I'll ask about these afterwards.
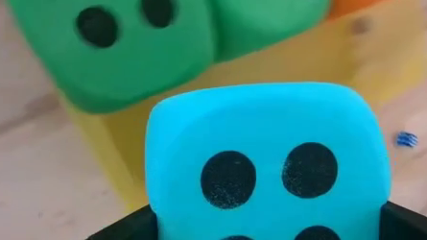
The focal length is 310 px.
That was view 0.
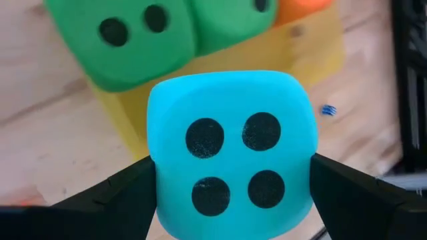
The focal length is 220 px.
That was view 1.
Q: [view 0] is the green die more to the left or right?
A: Left
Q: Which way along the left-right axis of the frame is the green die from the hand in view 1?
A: Left
